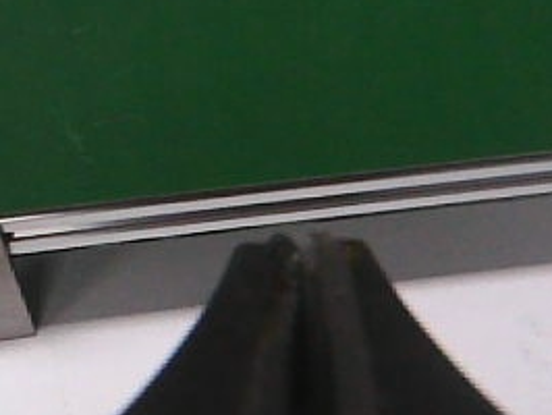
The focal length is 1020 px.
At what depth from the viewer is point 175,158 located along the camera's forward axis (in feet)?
1.02

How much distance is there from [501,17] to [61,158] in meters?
0.15

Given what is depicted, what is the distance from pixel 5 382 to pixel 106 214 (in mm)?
82

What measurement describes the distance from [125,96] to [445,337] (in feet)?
0.46

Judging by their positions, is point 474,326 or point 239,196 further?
point 474,326

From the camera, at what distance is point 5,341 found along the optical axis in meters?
0.36

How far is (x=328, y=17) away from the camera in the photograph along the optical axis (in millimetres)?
342

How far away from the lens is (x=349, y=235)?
1.264ft

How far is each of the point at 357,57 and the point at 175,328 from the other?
4.46 inches

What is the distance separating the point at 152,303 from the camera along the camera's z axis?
1.201ft

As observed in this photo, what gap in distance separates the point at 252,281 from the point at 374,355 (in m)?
0.02

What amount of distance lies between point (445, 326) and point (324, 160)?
0.293 feet

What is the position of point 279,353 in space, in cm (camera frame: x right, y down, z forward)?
(0.0, 1.2, 8.8)

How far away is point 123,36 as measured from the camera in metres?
0.34

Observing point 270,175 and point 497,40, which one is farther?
point 497,40

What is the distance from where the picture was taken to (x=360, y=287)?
0.10 metres

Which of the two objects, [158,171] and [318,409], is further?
[158,171]

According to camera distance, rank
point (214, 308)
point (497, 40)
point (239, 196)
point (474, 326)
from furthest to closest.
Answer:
point (474, 326) → point (497, 40) → point (239, 196) → point (214, 308)

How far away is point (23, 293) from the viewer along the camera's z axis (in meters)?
0.34

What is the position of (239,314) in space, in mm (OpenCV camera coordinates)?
(-3, 10, 95)

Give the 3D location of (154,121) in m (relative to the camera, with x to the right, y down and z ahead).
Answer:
(-0.038, -0.027, 0.318)

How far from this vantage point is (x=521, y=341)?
0.36 m

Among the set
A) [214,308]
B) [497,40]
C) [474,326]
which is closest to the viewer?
[214,308]
